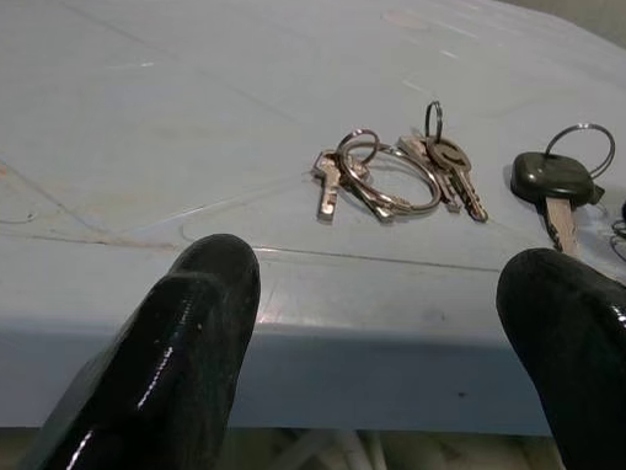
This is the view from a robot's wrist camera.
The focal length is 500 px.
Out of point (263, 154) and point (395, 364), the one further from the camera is point (263, 154).
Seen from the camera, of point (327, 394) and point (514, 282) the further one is point (327, 394).
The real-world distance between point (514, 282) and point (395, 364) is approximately 50mm.
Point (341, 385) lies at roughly 136mm from the camera.
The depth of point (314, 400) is 137mm.
